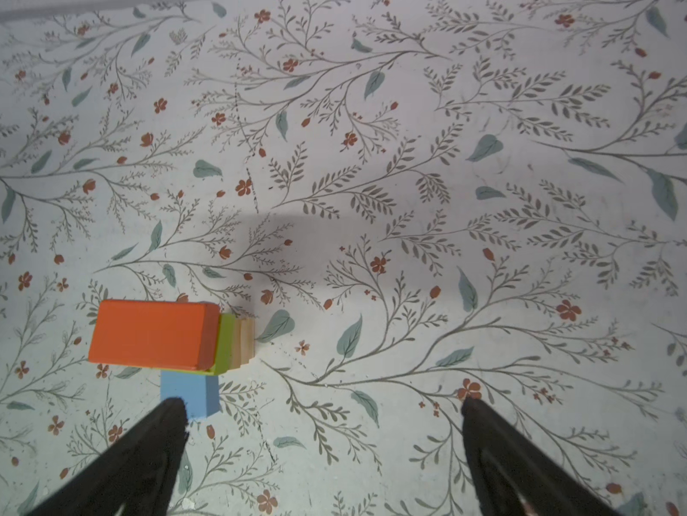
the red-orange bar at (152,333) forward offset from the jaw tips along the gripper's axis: 5 cm
